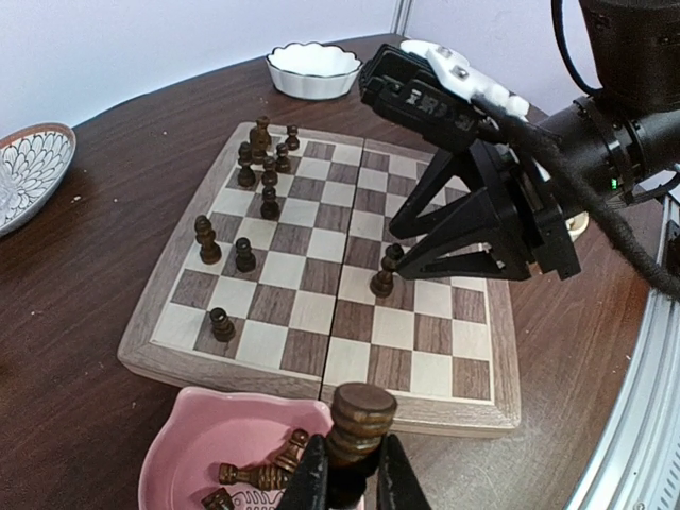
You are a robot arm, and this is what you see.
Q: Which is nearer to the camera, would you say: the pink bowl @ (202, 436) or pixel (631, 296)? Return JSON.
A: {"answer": "pink bowl @ (202, 436)"}
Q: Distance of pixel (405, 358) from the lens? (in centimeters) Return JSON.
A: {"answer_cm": 23.6}
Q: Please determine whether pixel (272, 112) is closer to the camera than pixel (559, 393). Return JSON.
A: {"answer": false}
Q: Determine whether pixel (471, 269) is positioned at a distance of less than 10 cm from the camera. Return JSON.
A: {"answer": false}
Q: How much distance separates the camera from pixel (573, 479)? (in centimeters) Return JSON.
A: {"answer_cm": 21.2}
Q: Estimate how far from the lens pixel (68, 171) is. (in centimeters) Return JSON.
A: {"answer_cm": 33.2}
